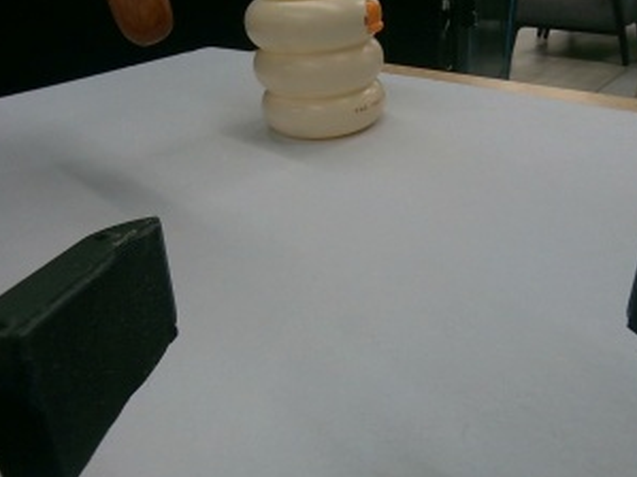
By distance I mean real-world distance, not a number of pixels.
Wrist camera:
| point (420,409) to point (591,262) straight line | 11.6 centimeters |
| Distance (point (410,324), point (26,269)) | 20.7 centimeters |
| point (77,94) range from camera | 55.6 centimeters |
